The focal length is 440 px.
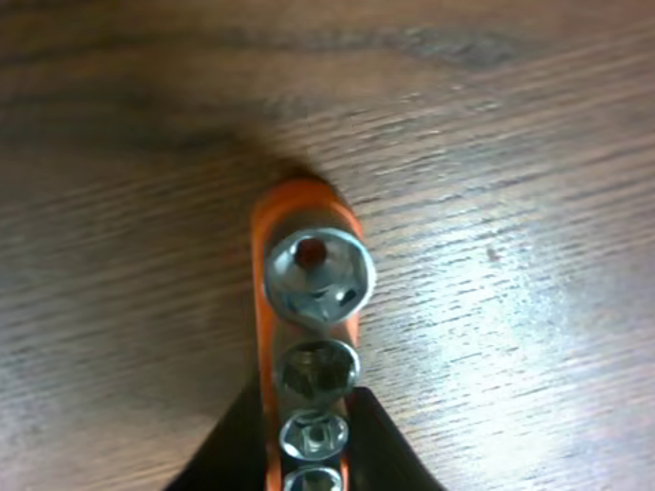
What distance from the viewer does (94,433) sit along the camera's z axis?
3.70 inches

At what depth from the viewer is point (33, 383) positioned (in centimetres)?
8.7

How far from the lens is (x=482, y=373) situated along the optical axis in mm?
103

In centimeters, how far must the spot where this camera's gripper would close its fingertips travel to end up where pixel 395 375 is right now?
2.2

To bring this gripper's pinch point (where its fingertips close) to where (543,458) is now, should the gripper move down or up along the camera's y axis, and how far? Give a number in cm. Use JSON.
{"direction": "down", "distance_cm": 2.2}

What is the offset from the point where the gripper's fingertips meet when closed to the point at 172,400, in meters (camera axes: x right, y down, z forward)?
(-0.028, -0.001, -0.001)

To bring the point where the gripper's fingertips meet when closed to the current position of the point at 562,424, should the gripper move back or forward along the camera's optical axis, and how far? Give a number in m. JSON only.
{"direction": "forward", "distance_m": 0.020}

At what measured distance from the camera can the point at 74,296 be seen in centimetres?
8.0

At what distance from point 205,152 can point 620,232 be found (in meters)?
0.084

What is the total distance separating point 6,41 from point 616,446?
6.33 inches

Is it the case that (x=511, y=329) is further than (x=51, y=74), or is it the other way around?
(x=511, y=329)

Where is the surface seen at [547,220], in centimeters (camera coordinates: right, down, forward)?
(4.3, -0.5, 9.0)

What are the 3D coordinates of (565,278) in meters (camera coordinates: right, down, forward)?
(0.050, 0.007, 0.096)

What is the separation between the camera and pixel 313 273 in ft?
0.234

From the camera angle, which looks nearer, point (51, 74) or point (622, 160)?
point (51, 74)

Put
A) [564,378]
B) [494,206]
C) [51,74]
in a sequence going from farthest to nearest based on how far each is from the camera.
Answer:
[564,378] → [494,206] → [51,74]

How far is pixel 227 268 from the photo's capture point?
0.083 m

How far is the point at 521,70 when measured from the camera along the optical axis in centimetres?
7.7

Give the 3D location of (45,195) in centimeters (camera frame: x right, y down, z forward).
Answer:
(-4.8, -0.8, 7.2)

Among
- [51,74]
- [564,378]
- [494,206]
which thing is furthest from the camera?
[564,378]

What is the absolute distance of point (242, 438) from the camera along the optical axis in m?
0.068

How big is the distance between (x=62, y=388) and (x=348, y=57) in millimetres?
85

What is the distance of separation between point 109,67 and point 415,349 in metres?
0.079

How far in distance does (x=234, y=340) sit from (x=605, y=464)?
0.353 feet

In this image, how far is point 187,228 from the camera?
0.258 feet

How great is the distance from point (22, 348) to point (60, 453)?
0.094ft

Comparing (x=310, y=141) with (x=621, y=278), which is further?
(x=621, y=278)
